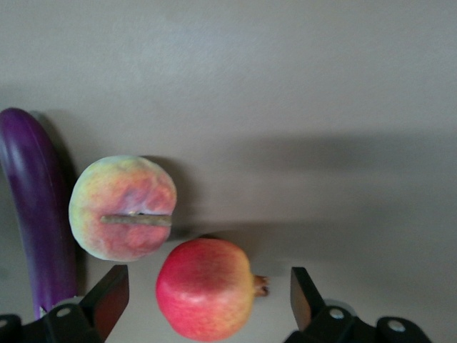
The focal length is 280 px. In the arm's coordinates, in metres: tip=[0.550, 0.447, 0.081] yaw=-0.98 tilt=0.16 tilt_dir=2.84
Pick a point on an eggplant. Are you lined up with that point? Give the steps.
Eggplant: at (36, 207)
Where the gripper would land: (229, 219)
Offset right in the picture ≈ -0.155 m
Offset up in the picture ≈ 0.018 m
Picture right, in the arm's axes = (cos(yaw), sin(yaw)) = (cos(-0.98), sin(-0.98)) = (0.557, -0.830)
Picture up, in the arm's axes = (-sin(yaw), cos(yaw)) = (0.830, 0.557)
Move = offset right * picture right + offset up * picture up = -0.155 * (0.557, -0.830) + 0.018 * (0.830, 0.557) = (-0.071, 0.139) m
Target = tip + move = (0.550, 0.447) + (-0.071, 0.139) = (0.479, 0.586) m
Distance to move = sqrt((-0.071)^2 + 0.139^2) = 0.156 m
Lined up (within 0.02 m)? 0.156 >= 0.02, so no
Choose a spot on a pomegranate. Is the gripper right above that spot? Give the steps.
Pomegranate: at (206, 289)
Where the gripper would land: (229, 219)
Offset right in the picture ≈ -0.009 m
Offset up in the picture ≈ -0.025 m
Picture right, in the arm's axes = (cos(yaw), sin(yaw)) = (cos(-0.98), sin(-0.98)) = (0.557, -0.830)
Picture up, in the arm's axes = (-sin(yaw), cos(yaw)) = (0.830, 0.557)
Move = offset right * picture right + offset up * picture up = -0.009 * (0.557, -0.830) + (-0.025) * (0.830, 0.557) = (-0.026, -0.006) m
Target = tip + move = (0.550, 0.447) + (-0.026, -0.006) = (0.524, 0.441) m
Distance to move = sqrt((-0.026)^2 + (-0.006)^2) = 0.027 m
Lined up (within 0.02 m)? 0.027 >= 0.02, so no
